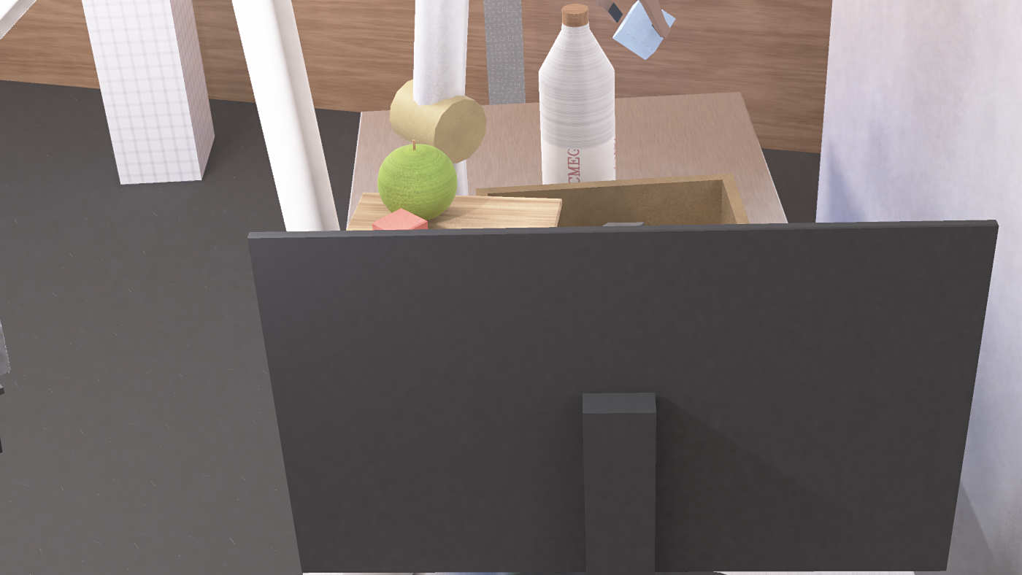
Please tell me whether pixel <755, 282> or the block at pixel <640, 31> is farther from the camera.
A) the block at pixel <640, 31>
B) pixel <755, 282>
A
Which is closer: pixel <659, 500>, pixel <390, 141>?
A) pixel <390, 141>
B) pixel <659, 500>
B
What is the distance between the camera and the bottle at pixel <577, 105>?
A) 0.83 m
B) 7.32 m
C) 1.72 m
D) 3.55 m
C
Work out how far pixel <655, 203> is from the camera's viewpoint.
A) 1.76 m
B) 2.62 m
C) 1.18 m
A
